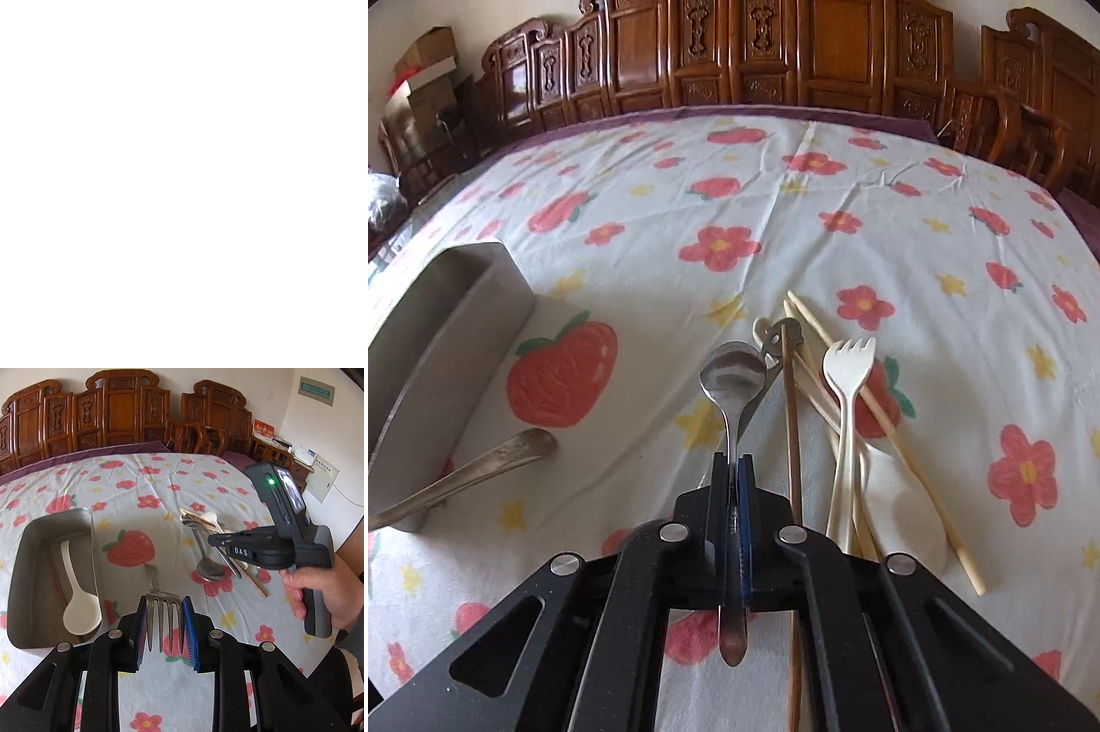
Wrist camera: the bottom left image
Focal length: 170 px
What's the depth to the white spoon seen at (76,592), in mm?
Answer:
183 millimeters
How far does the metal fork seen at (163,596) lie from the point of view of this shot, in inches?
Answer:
4.9 inches
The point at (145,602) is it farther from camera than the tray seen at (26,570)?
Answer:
No
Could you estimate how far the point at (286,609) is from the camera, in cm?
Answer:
24.3 centimeters
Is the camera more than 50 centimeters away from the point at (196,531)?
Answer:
No
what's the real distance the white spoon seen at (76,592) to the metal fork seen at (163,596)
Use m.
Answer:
0.134 meters
